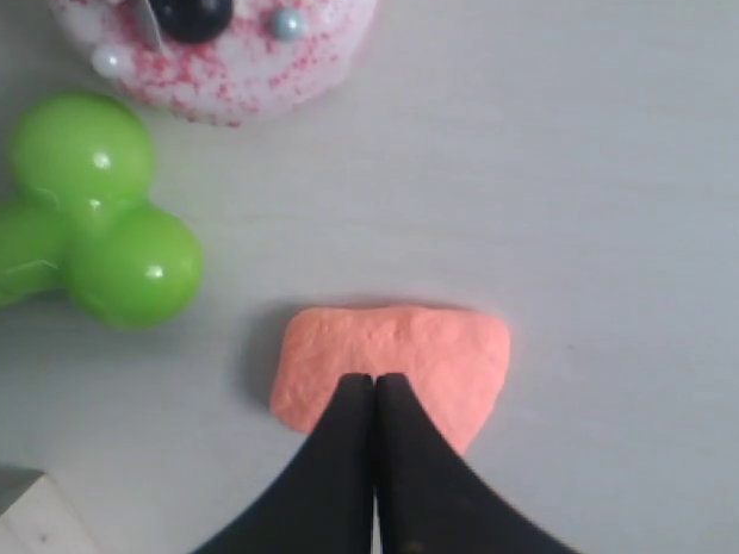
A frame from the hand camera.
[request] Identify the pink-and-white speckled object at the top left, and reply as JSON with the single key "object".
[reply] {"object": "doughnut toy"}
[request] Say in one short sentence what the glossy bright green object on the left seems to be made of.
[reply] It seems to be made of smooth, shiny plastic.
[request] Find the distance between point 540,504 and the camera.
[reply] 17.1 centimeters
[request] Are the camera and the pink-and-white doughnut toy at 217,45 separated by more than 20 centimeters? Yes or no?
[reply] No
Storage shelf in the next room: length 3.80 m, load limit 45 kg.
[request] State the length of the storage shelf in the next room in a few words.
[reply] 3.80 m
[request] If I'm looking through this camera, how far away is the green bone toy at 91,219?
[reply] 13.3 centimeters
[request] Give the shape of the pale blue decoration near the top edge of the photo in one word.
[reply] Round
